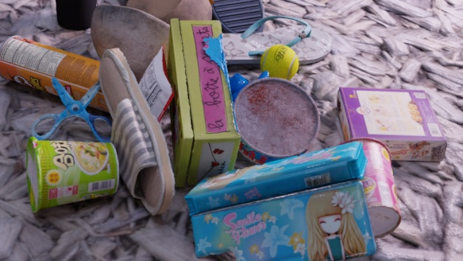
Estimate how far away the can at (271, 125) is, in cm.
107.3
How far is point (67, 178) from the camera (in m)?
0.915
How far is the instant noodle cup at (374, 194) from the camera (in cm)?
96.8
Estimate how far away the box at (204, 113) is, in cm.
104.4
